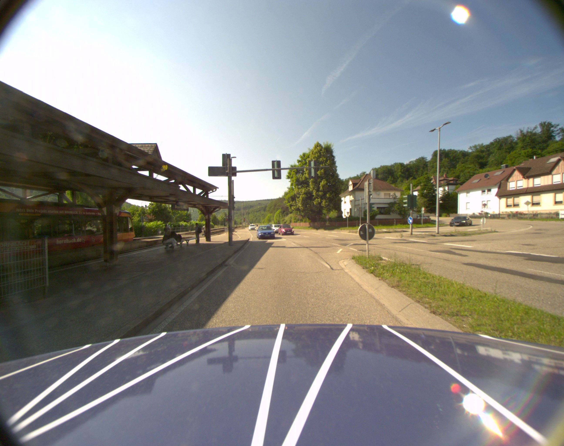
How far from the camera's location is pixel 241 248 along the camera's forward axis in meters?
13.2

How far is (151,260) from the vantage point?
972cm

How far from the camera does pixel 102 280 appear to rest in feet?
20.9

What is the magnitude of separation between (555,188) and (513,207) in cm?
649

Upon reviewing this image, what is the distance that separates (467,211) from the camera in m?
46.3

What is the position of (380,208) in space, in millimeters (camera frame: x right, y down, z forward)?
(19329, -3236, 39382)

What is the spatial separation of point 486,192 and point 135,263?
199 feet

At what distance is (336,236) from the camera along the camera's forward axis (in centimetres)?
2100

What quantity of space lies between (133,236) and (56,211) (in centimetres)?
734

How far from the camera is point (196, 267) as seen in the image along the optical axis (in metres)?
7.65

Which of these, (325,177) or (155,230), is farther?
(325,177)

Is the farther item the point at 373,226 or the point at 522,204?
the point at 522,204

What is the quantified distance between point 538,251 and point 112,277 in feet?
54.5

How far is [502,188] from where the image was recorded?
128ft

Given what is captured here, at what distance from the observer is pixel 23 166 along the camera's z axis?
3929mm

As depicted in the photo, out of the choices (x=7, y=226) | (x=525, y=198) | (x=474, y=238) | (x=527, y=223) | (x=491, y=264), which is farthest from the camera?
(x=525, y=198)

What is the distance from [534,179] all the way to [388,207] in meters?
25.5

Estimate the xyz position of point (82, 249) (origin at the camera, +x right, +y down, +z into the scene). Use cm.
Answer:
(-1420, 175, 1402)

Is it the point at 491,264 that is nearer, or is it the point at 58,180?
the point at 58,180

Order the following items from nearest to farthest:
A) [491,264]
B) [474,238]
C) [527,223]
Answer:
[491,264] → [474,238] → [527,223]

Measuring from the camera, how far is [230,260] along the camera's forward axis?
30.3 feet

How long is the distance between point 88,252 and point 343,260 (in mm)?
15891

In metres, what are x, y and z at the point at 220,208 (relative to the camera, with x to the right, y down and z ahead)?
(-6.23, -1.61, 19.62)
